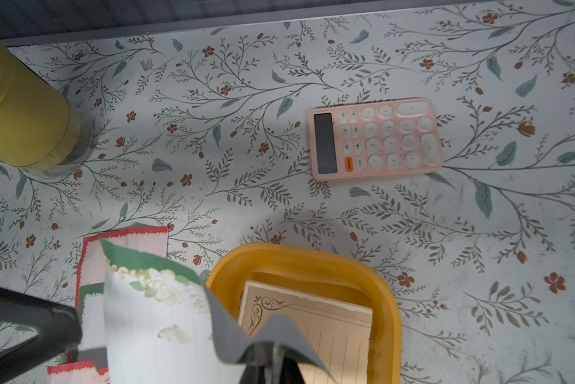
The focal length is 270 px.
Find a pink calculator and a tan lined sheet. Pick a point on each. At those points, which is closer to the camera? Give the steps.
Pink calculator: at (377, 137), depth ≈ 30.4 cm
Tan lined sheet: at (333, 338), depth ≈ 25.6 cm
Depths: 25.6 < 30.4
Closer: tan lined sheet
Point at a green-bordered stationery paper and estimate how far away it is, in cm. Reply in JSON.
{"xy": [161, 360], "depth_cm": 11.7}
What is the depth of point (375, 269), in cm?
28.1
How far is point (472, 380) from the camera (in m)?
0.241
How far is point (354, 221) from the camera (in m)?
0.298
